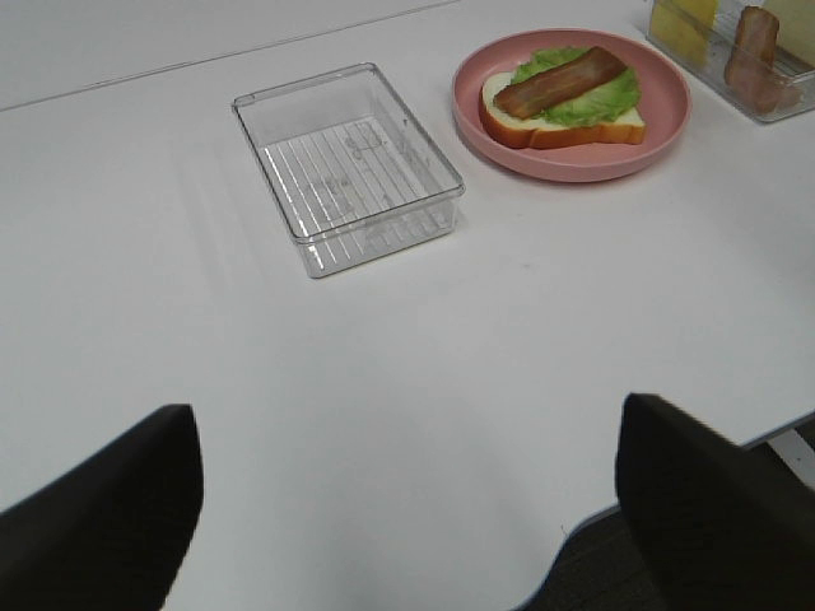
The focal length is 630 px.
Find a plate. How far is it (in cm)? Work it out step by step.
Location: (664, 107)
Edges: (453, 105), (690, 105)
Size in the image = 690 - 453 = 237 px
Physical size ≈ 20.3 cm
Depth = focal length * physical size / size in the image = 630 * 20.3 / 237 = 54.0 cm
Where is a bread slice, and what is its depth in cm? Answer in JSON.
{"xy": [513, 133], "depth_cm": 54.6}
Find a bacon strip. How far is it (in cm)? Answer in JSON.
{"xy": [567, 82], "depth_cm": 56.2}
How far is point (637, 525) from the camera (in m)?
0.113
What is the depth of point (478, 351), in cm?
42.1
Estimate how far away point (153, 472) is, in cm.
9.9
